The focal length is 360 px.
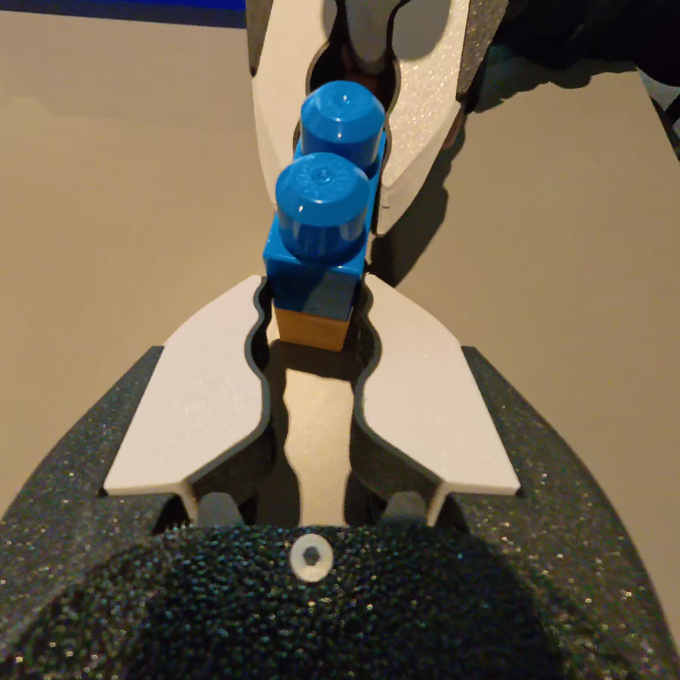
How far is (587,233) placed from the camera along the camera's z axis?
0.713 ft

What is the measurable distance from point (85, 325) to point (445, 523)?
183mm

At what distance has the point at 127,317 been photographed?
17.5 centimetres

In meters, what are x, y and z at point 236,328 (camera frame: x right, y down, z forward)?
(-0.029, -0.004, 0.099)

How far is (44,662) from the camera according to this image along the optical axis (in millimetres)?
41

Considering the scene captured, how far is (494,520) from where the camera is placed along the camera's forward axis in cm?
6.3

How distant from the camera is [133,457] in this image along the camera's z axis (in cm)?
6.6

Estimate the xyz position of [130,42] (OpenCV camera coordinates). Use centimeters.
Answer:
(-16.0, -22.7, 24.7)

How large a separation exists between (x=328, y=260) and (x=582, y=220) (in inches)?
7.58

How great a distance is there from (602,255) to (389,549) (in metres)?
0.227

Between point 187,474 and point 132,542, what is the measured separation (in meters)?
0.012

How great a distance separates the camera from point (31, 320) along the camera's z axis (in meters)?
0.170

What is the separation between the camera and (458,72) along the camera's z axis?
130 millimetres

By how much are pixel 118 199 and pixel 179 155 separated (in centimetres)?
4.7

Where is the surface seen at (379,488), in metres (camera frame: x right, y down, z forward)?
(0.008, 0.030, 0.077)

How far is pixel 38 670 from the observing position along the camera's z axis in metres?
0.041

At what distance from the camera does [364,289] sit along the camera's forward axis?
0.122 meters
